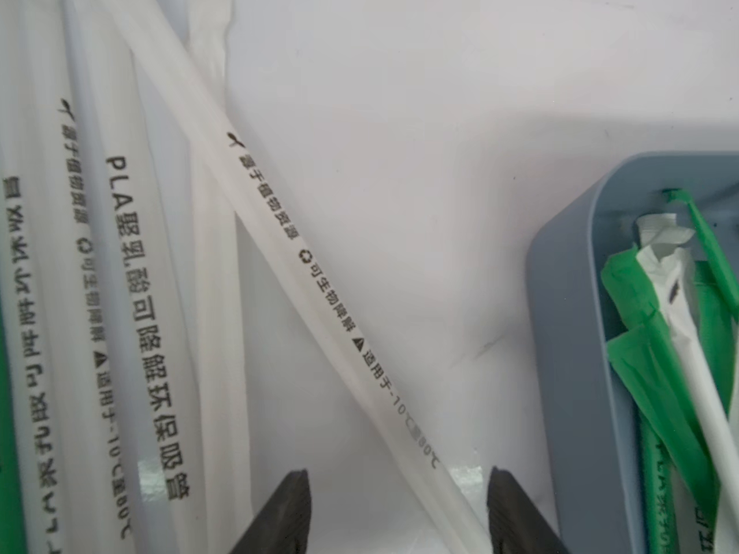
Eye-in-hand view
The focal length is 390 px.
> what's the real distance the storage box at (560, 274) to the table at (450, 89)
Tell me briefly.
7.7 centimetres
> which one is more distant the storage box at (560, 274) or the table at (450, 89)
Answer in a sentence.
The table sits farther back.
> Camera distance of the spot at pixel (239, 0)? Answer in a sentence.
The camera is 13.4 centimetres from the spot at pixel (239, 0).
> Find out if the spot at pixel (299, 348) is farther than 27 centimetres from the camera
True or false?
false
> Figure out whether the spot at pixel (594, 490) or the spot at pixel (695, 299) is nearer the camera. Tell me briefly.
The spot at pixel (594, 490), by the look of it.
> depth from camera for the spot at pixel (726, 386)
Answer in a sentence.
It's roughly 12.1 centimetres from the lens.
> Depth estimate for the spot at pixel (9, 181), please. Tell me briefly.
About 11.3 centimetres from the camera.
